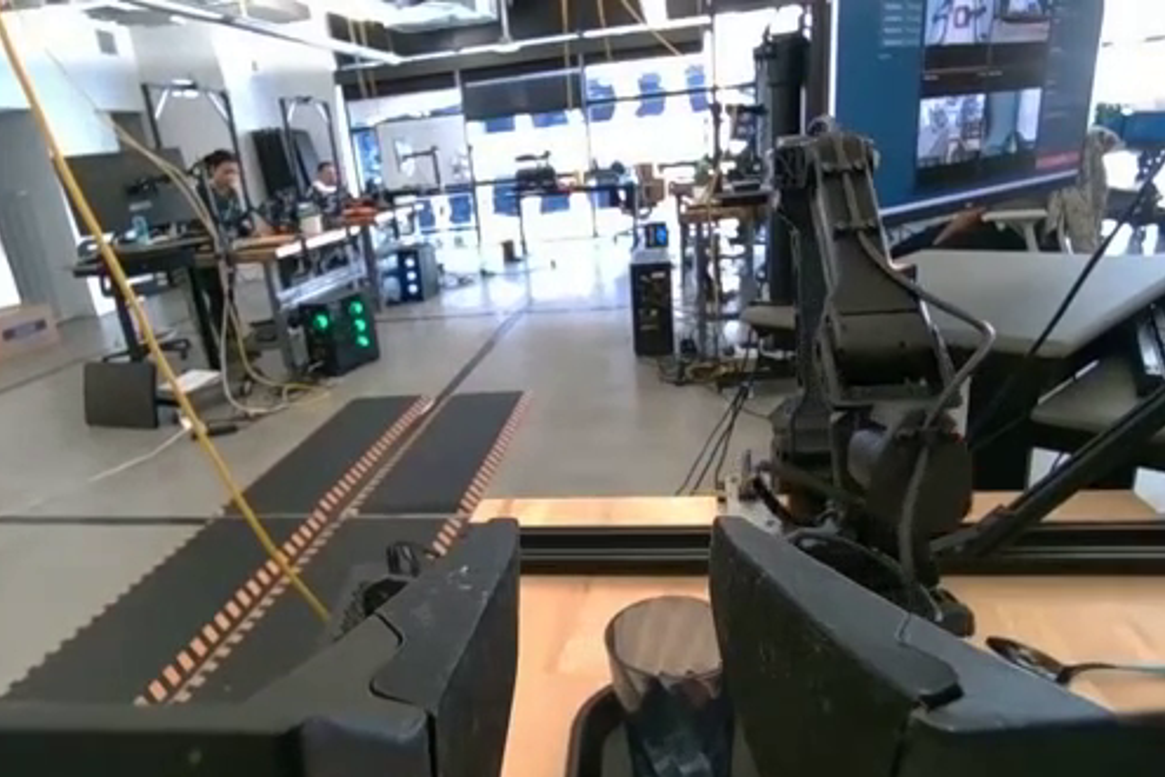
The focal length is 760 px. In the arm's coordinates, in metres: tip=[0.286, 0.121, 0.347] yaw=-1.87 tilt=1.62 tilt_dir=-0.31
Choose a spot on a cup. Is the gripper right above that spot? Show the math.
Cup: pixel (662, 636)
Spot straight below the gripper: below the image
Offset right in the image: about 0.042 m
Offset up in the image: about 0.348 m
Image right, in the arm's axes = (cos(yaw), sin(yaw)) = (cos(-1.87), sin(-1.87)) = (-0.295, -0.956)
Image up, in the arm's axes = (-sin(yaw), cos(yaw)) = (0.956, -0.295)
Move = offset right * image right + offset up * image up = 0.042 * (-0.295, -0.956) + 0.348 * (0.956, -0.295) = (0.320, -0.143) m
New position = tip + move = (0.286, 0.121) + (0.320, -0.143) = (0.606, -0.022) m
Length of the move = sqrt(0.320^2 + (-0.143)^2) = 0.350 m
Lined up (within 0.02 m)? 0.350 >= 0.02, so no
